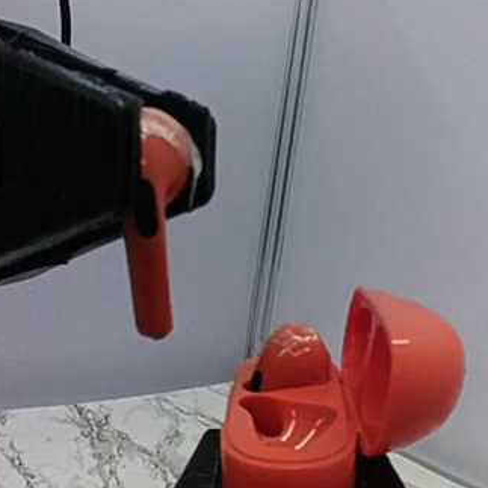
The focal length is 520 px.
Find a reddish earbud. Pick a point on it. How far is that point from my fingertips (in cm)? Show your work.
Where the fingertips would meet: at (287, 447), depth ≈ 9.4 cm
Reddish earbud: at (296, 360), depth ≈ 8.8 cm
Ahead = object depth − fingertip depth = 8.8 − 9.4 = -0.6 cm
Right of the fingertips ≈ 0.2 cm
Down from the fingertips ≈ -2.1 cm
Straight-line distance = √(ahead² + right² + down²) = √((-0.6)² + 0.2² + (-2.1)²) = 2.2 cm
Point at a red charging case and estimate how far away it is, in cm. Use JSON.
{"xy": [292, 440], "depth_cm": 6.6}
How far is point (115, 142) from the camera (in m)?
0.06
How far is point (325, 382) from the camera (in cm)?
8.3
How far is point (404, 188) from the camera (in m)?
0.77
